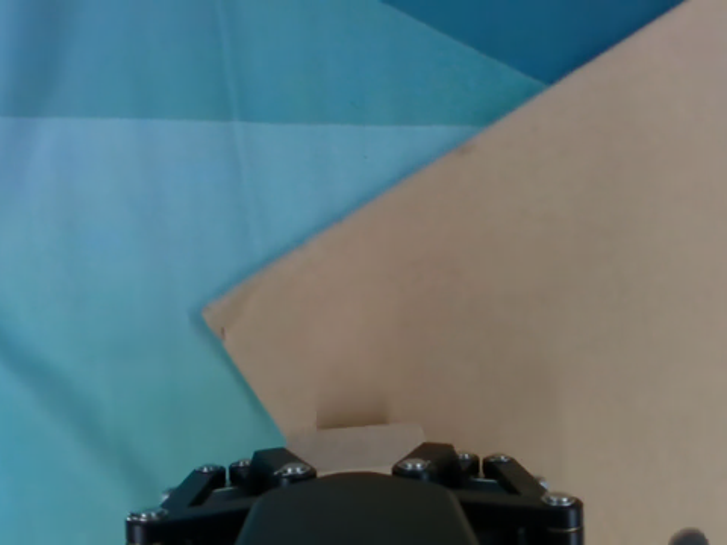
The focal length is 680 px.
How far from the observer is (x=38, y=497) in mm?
329

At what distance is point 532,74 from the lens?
0.320 meters

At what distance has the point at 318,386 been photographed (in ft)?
1.062

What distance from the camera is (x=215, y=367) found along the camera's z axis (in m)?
0.326

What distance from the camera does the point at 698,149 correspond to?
0.318m

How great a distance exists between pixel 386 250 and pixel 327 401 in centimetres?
7.7

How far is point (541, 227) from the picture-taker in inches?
12.58

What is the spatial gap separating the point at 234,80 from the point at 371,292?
0.385 ft

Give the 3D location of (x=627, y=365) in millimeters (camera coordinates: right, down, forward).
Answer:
(124, 44, 323)

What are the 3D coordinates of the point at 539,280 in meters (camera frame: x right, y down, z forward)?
(0.083, 0.004, 0.321)

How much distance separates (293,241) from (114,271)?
0.281 feet

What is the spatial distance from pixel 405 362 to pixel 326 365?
0.037 meters

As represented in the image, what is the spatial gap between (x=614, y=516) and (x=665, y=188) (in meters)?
0.157

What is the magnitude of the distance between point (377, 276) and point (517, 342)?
0.073 m

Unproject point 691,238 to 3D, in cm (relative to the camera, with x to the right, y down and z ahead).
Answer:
(15.2, -1.6, 32.0)

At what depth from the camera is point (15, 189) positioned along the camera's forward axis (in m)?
0.320

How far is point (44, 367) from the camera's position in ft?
1.067

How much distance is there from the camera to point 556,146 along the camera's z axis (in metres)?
0.318
